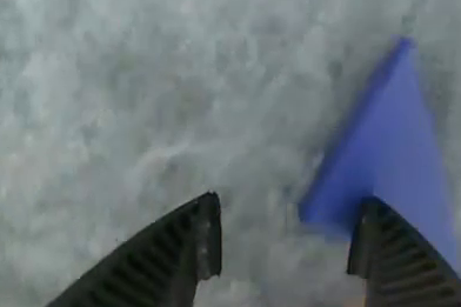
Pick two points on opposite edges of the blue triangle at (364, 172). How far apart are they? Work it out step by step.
Real span ~ 3.5 cm
Endpoints: (312, 183), (441, 158)
Apparent span = sqrt((441 - 312)**2 + (183 - 158)**2) = 131 px
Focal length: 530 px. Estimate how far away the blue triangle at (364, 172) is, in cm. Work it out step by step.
Distance from the camera = focal length * real span / apparent span = 530 * 3.5 / 131 = 14.2 cm
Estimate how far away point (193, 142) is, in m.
0.141
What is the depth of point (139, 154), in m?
0.140
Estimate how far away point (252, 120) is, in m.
0.140
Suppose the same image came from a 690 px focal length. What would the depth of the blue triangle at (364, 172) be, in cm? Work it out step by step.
Distance from the camera = focal length * real span / apparent span = 690 * 3.5 / 131 = 18.4 cm
